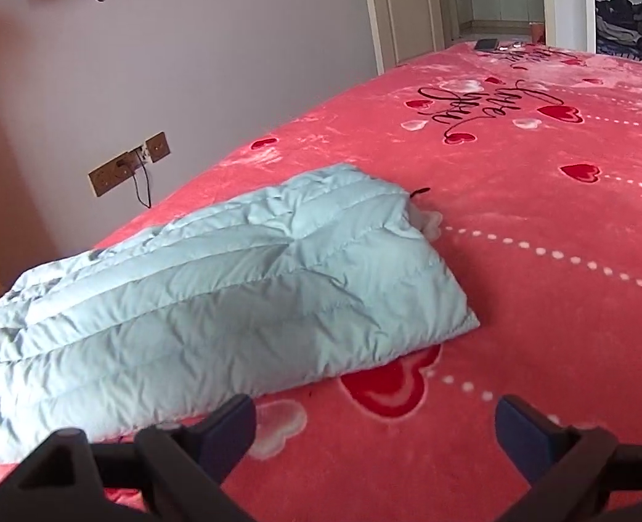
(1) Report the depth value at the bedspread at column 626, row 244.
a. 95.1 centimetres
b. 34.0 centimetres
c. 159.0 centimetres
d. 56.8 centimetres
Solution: b. 34.0 centimetres
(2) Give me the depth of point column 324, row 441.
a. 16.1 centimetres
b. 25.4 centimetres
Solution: b. 25.4 centimetres
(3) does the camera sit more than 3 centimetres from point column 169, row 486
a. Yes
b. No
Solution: a. Yes
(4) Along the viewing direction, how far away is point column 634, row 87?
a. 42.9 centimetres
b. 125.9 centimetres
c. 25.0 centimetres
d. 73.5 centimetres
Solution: d. 73.5 centimetres
